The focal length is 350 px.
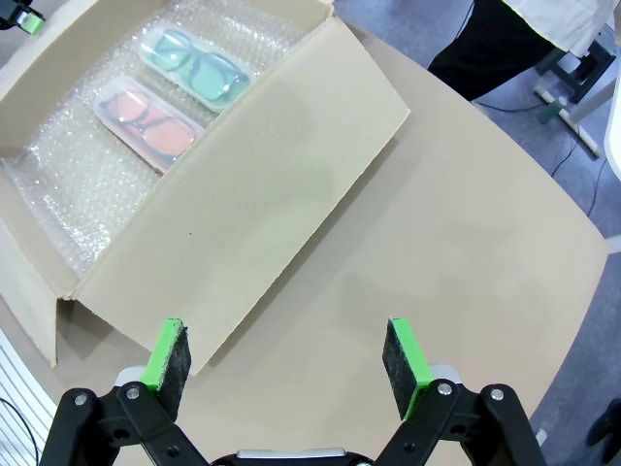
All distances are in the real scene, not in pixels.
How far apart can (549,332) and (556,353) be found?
31 mm

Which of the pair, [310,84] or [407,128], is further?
[407,128]

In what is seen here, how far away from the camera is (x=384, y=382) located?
31.8 cm

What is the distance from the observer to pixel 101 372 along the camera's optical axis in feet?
1.005

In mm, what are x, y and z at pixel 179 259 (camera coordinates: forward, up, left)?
(262, -16, 103)

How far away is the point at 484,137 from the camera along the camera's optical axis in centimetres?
37.6

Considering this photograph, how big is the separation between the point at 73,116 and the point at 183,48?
16.8 centimetres

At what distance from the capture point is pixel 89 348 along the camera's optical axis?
0.310 metres

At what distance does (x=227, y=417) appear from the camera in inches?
12.04

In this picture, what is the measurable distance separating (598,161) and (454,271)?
5.867ft

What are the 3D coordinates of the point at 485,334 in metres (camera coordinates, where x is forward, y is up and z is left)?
(0.331, -0.101, -0.186)

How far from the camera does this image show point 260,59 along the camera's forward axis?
364 millimetres

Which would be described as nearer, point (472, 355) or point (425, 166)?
point (472, 355)

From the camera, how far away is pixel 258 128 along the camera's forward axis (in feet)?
0.889

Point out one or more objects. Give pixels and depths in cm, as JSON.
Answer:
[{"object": "mint case", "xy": [195, 63], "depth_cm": 34.3}, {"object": "pink case", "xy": [147, 120], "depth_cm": 35.5}]

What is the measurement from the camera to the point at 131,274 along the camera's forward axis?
0.245m

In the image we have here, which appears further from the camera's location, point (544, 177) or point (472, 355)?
point (544, 177)

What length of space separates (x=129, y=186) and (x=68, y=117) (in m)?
0.154
